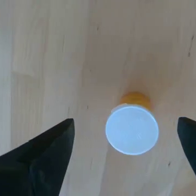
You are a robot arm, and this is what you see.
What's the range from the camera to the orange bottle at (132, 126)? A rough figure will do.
15 cm
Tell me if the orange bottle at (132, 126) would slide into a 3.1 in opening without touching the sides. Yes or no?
yes
